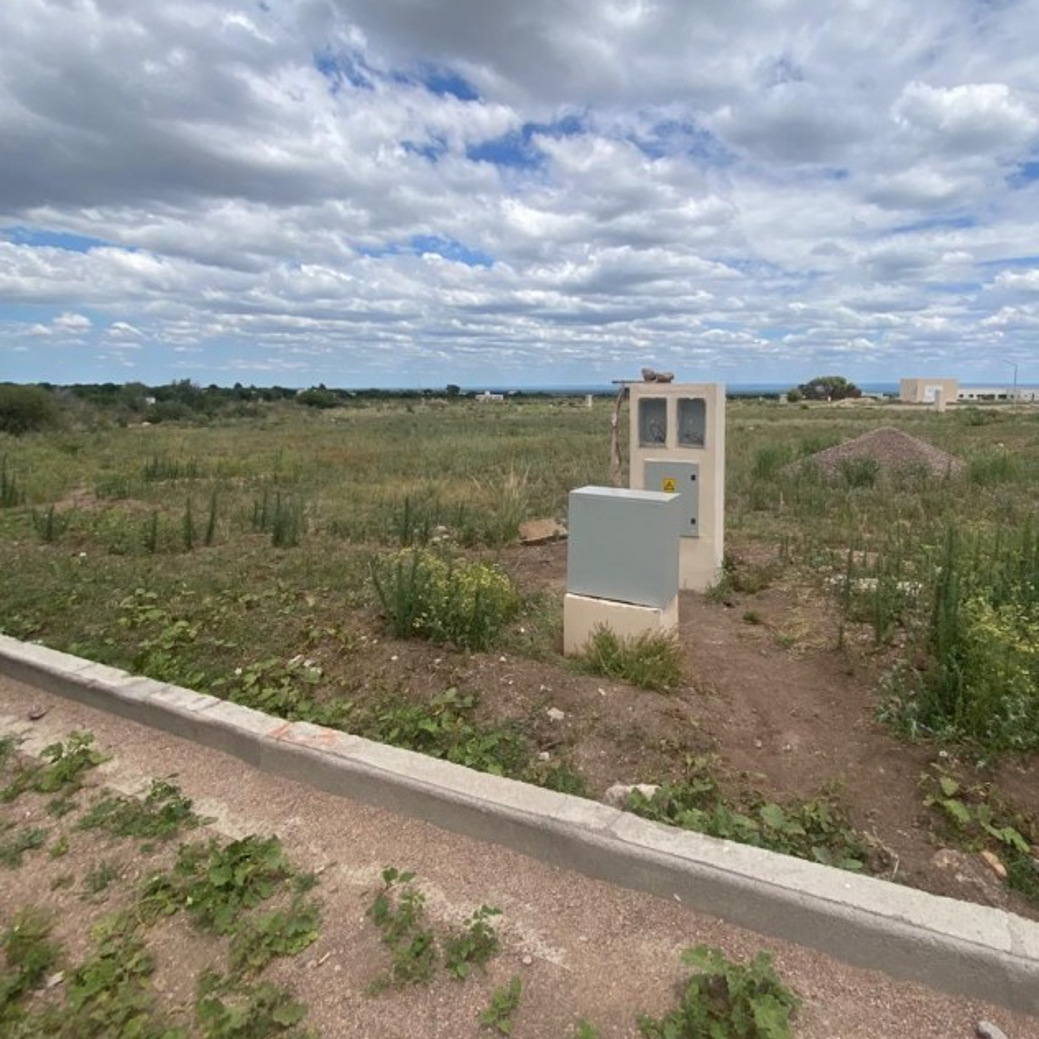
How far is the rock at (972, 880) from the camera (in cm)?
259.0
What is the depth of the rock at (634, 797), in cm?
299.4
